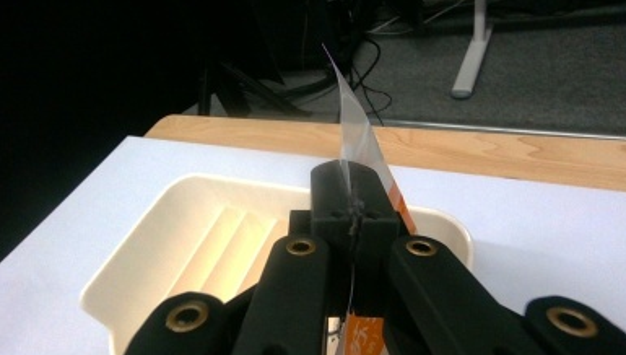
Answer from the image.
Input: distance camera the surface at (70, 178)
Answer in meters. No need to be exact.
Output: 0.90 m.
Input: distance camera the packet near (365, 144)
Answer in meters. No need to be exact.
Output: 0.12 m.
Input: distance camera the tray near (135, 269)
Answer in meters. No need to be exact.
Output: 0.27 m.
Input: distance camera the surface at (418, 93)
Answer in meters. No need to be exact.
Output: 1.51 m.
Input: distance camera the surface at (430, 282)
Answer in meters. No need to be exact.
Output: 0.06 m.
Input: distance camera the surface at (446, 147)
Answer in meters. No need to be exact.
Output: 0.38 m.
